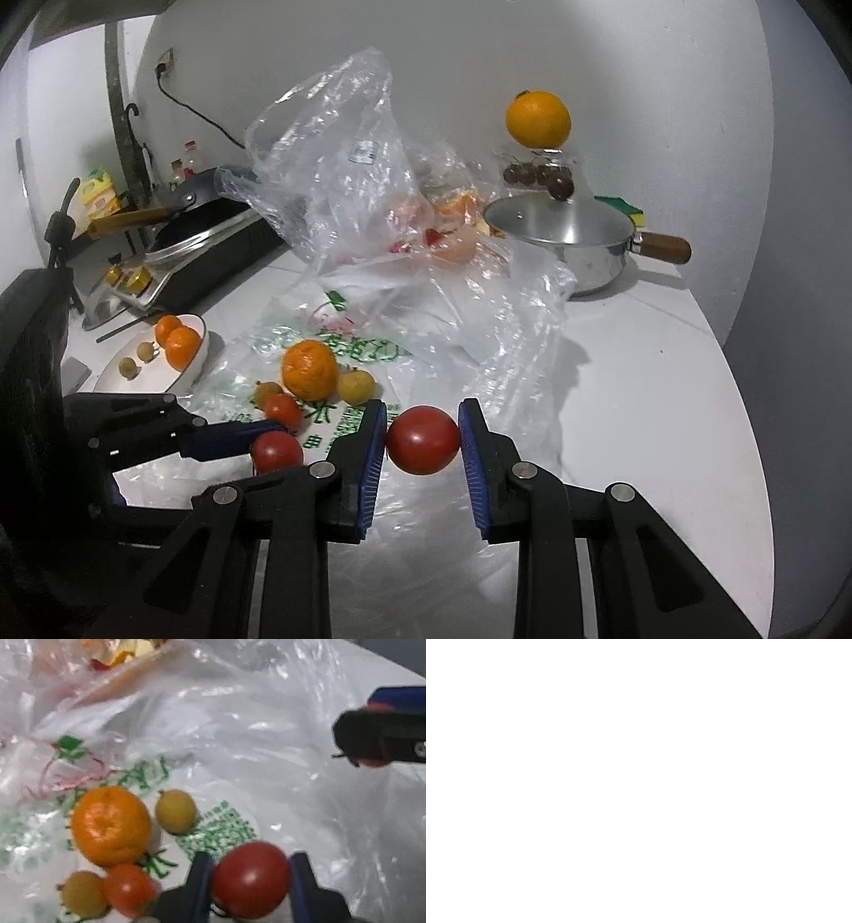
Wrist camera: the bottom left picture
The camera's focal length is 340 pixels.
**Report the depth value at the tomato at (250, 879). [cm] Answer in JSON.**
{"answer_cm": 10.3}

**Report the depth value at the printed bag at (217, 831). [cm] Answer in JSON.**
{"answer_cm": 19.9}

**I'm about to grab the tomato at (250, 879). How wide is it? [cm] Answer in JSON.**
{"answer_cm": 2.8}

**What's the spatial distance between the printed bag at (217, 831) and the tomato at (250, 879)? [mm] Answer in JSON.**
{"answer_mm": 97}

